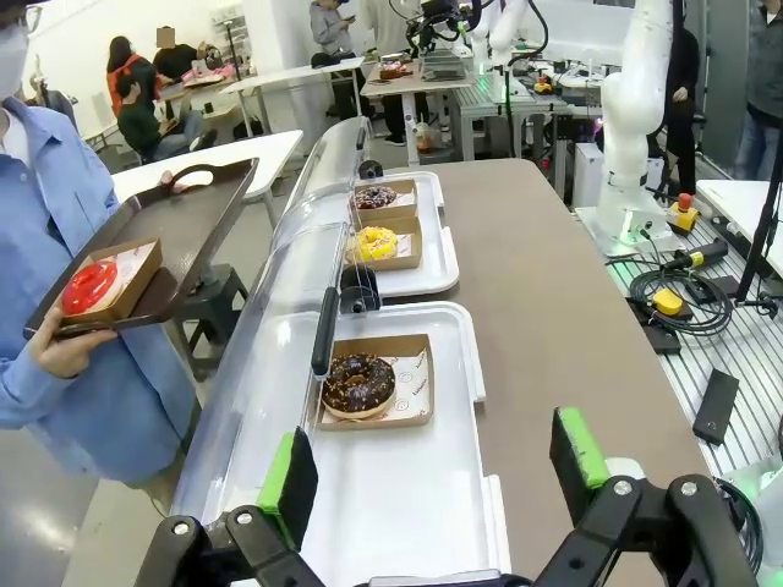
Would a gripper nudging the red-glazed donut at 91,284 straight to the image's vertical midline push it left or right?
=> right
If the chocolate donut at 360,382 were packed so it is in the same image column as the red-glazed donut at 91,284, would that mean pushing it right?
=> no
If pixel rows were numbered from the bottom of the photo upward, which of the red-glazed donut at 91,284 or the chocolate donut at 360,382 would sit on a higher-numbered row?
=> the red-glazed donut
